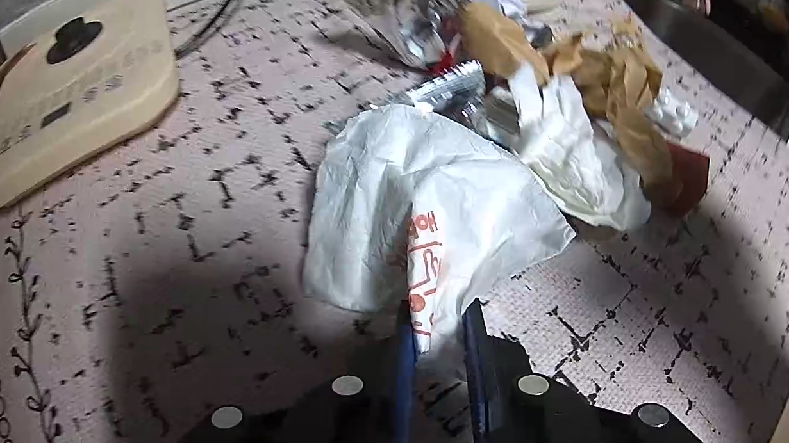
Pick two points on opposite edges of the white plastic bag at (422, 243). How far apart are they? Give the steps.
Physical span ≈ 6.6 cm
Opposite edges: (390, 306), (479, 136)
Span in the image = √((479 - 390)² + (306 - 136)²) = 192 px
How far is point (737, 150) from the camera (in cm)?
26.2
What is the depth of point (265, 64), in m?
0.226
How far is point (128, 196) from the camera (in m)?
0.152
